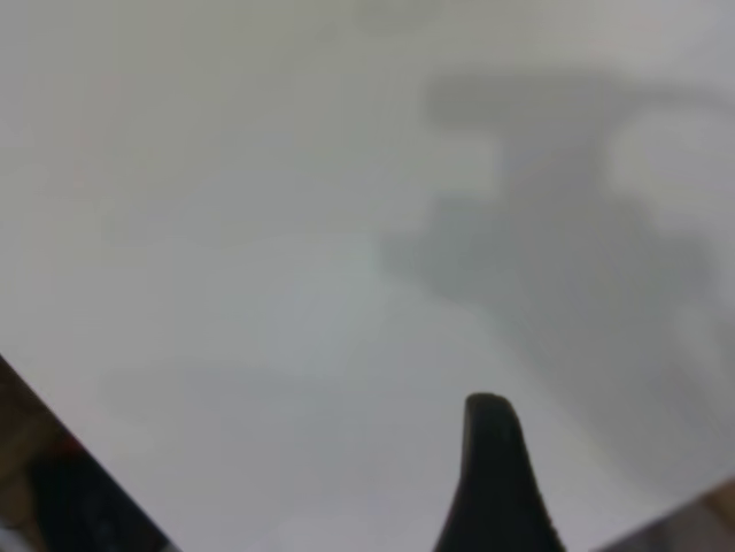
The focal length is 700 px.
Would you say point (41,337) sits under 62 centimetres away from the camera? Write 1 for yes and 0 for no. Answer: 1
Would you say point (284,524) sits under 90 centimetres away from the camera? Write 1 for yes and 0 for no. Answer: 1
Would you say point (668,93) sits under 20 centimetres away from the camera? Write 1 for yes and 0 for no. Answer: 0
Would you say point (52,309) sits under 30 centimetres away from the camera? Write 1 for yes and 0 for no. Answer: 0
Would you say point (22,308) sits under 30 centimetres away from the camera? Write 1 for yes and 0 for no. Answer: 0
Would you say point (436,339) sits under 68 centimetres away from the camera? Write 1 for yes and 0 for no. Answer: 1
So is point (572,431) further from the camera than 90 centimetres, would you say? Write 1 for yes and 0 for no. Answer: 0
